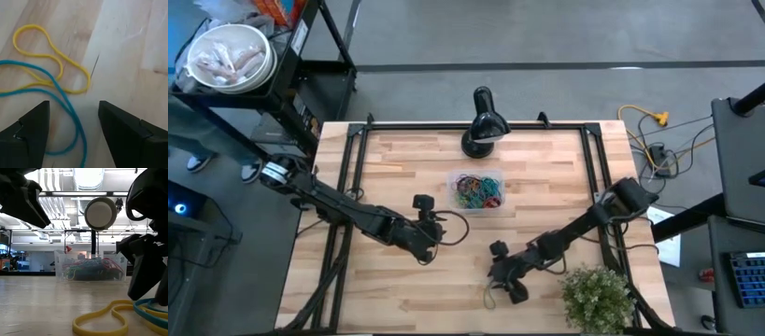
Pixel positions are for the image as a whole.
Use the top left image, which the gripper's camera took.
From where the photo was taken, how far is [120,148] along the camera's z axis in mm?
82

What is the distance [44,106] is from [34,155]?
0.101 feet

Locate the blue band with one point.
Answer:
(69, 112)

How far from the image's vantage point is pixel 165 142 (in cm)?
5.6

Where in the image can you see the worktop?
(157,42)

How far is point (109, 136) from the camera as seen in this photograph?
0.305 feet

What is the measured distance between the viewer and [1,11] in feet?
0.478

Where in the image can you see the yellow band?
[52,56]

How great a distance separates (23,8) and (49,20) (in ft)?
0.109

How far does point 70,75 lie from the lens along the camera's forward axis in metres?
0.122

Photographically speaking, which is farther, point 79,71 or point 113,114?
point 79,71

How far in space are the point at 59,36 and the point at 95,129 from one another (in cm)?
8.6

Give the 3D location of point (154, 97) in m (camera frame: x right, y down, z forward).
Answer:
(0.051, 0.010, 0.119)

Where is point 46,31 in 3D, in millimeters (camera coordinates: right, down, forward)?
(-35, -49, 138)

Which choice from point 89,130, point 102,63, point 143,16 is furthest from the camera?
point 143,16

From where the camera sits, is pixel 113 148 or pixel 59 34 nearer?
pixel 113 148

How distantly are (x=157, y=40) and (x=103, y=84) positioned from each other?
63mm

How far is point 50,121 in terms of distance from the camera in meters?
0.108

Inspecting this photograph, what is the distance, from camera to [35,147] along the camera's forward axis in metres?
0.065

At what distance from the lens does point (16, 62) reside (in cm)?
12.3
